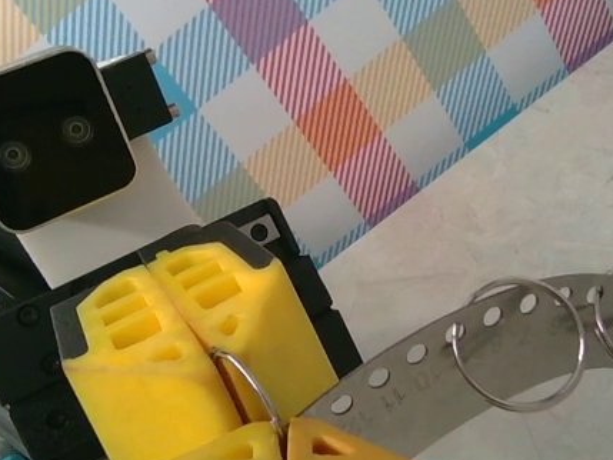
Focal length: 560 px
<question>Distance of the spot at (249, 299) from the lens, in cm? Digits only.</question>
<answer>11.1</answer>
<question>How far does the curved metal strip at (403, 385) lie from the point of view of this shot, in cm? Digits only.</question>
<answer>13.0</answer>
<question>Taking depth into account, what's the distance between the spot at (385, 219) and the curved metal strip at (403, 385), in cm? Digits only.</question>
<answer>61.6</answer>
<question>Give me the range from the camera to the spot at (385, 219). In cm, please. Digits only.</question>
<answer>73.9</answer>
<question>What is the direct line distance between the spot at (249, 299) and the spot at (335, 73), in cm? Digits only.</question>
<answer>65.3</answer>
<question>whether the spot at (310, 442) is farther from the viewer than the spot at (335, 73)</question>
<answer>No.</answer>
